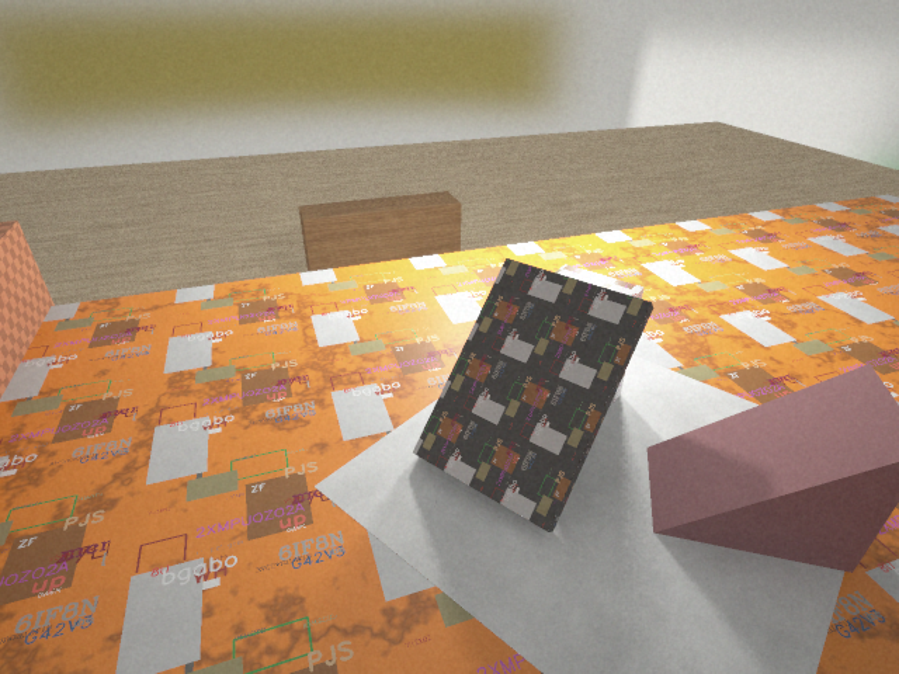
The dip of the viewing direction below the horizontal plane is 32°.
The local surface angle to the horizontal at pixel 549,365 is 45°.
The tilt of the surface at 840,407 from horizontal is 41°.
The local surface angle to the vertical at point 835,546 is 0°.
